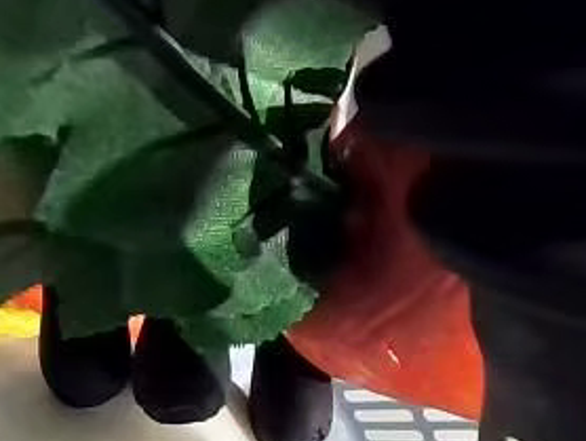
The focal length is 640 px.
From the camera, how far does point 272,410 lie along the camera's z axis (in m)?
0.131

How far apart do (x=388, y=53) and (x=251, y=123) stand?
0.82 inches

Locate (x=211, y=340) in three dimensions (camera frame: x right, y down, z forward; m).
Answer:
(-0.013, 0.020, 0.101)

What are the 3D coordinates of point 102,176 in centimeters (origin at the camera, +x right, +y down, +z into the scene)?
(-2.6, -0.6, 9.1)

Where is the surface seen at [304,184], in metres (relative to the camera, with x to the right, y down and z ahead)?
(0.002, -0.005, 0.097)

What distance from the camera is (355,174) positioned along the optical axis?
3.93 inches

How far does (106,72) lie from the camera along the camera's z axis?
86 mm

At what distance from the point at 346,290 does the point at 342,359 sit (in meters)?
0.016

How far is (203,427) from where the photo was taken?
129mm

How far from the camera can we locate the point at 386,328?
0.115m

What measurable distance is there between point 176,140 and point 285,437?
0.237 ft

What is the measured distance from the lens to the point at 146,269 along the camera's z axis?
0.094m

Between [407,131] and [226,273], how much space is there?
0.035 metres

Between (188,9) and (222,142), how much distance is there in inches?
0.66

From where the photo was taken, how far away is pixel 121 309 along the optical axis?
96 millimetres

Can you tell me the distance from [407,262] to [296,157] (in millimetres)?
25

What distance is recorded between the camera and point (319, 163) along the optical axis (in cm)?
9.9

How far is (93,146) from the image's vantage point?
9.0 centimetres
